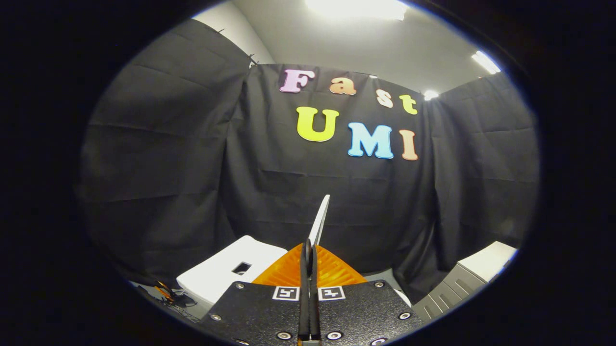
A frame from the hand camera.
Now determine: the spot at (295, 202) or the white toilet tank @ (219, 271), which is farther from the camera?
the spot at (295, 202)
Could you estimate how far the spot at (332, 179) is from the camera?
around 1.082 metres
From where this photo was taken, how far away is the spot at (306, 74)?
around 1.176 metres
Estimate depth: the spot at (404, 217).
around 1.117 metres
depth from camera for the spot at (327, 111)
around 1.145 metres
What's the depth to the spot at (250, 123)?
around 1.006 metres
